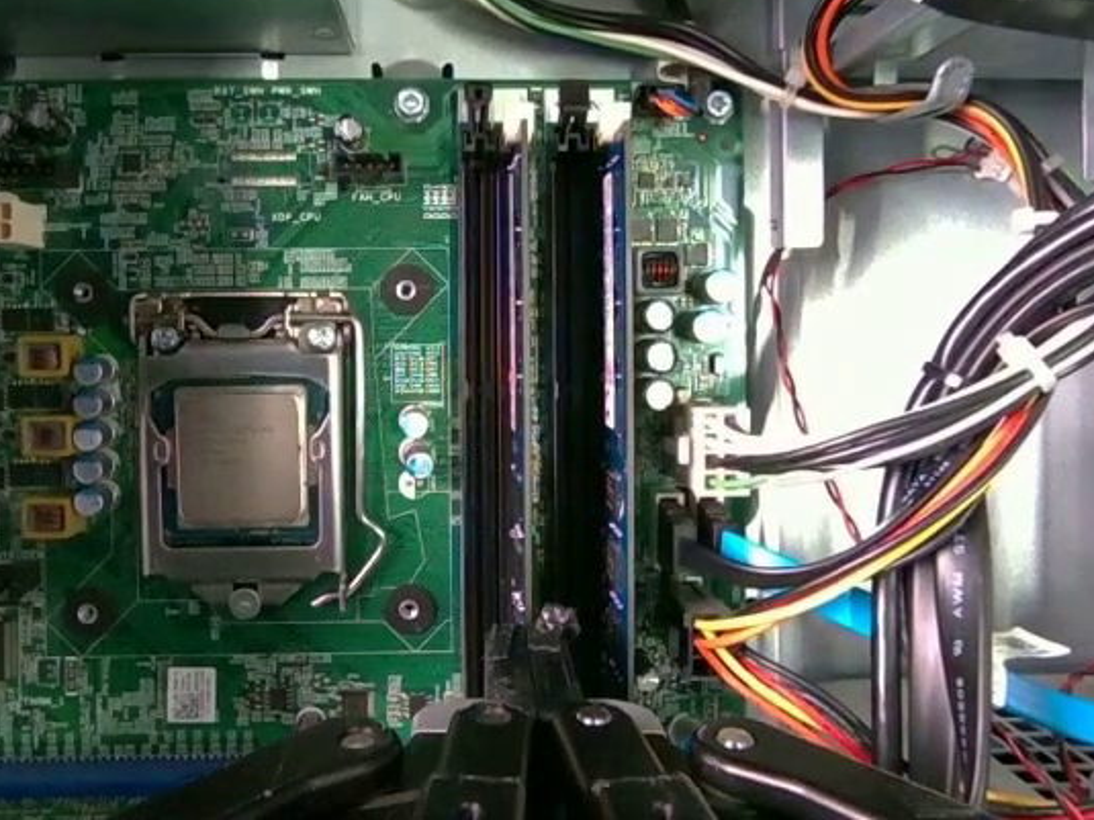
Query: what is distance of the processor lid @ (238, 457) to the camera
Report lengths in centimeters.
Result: Its depth is about 18.4 centimeters.
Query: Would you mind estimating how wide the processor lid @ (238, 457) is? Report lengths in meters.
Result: It measures about 0.030 meters.
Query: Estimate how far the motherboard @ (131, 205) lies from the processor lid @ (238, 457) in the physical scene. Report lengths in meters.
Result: Approximately 0.064 meters.
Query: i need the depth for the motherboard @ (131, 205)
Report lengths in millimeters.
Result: 189 millimeters from the camera.
